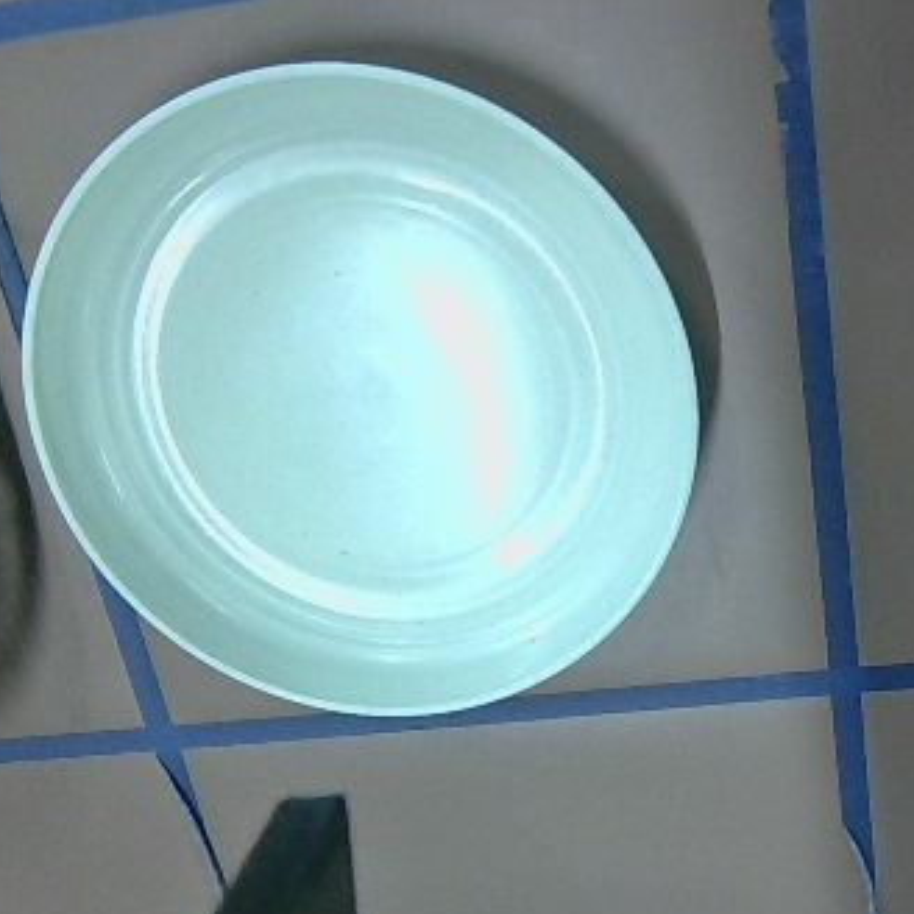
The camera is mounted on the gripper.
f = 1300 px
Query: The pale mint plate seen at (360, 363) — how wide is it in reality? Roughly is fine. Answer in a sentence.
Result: The breadth of the pale mint plate seen at (360, 363) is about 20 centimetres.
